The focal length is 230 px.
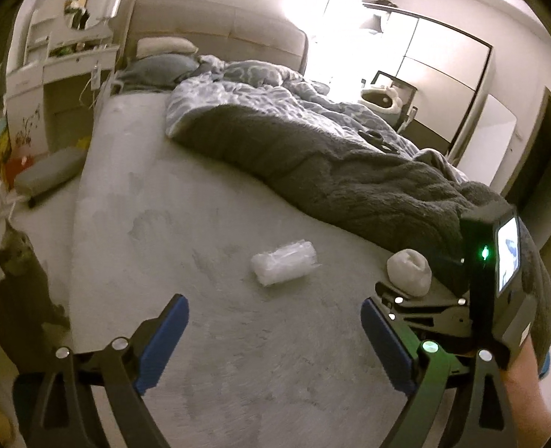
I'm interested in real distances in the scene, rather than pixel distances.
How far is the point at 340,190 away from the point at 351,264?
0.354ft

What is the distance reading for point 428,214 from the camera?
270 millimetres

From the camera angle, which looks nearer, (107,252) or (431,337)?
(431,337)

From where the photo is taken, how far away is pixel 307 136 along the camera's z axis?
0.316 metres

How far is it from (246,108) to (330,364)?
0.350m

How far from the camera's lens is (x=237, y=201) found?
29.8cm

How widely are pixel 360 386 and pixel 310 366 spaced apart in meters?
0.051

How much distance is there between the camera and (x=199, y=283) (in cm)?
19.4

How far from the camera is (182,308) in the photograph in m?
0.101

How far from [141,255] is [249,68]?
4.185ft

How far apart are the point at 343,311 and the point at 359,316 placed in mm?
19

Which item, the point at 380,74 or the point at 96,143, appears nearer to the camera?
the point at 96,143

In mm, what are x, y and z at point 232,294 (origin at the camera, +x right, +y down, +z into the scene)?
(-38, 63, 195)

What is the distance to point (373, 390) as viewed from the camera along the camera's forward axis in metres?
0.148

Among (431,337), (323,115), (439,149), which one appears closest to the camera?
(431,337)

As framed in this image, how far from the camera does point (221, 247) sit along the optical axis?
23.3 centimetres

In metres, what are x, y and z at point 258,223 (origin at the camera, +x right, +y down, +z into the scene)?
(-0.020, -0.001, 0.277)

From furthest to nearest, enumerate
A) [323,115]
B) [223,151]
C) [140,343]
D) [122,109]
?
[323,115] > [122,109] > [223,151] > [140,343]

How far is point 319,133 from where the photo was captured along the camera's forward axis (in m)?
0.332

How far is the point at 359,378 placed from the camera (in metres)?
0.156

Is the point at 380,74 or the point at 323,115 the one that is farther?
the point at 380,74

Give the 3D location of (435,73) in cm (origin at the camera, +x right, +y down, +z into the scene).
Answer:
(140.6, -134.5, 130.0)

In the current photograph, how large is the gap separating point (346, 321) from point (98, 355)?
20.5cm
